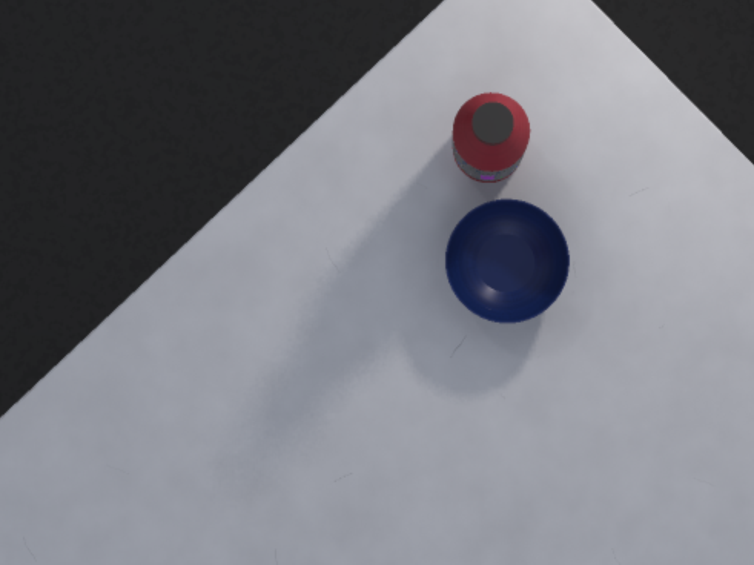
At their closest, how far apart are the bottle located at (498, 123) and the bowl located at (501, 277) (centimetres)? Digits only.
1.7
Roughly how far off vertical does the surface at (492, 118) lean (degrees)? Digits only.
90
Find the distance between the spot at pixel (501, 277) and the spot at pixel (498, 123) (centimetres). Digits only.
17.2
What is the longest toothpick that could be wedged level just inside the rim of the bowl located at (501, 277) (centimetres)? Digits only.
9.5
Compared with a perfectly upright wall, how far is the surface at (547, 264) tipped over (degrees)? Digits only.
53
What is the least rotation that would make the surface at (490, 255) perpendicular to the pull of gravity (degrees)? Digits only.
0
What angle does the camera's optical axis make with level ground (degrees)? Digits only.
86
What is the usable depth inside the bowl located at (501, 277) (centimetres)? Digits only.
3.5
